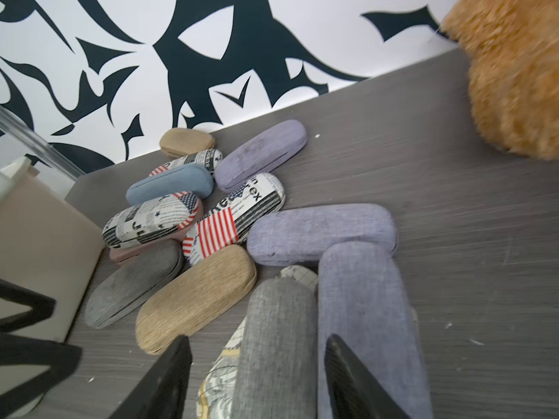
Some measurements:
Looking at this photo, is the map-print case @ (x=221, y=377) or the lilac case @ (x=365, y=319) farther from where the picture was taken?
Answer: The map-print case.
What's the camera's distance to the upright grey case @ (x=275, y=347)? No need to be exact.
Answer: Around 167 mm.
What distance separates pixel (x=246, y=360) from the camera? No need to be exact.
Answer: Around 164 mm.
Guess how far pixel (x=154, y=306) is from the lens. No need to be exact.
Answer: Around 263 mm.
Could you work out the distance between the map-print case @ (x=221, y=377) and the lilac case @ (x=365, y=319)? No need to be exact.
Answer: Around 133 mm.
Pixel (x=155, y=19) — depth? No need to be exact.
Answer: Around 403 mm.
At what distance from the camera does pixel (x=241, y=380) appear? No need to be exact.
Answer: Around 159 mm.
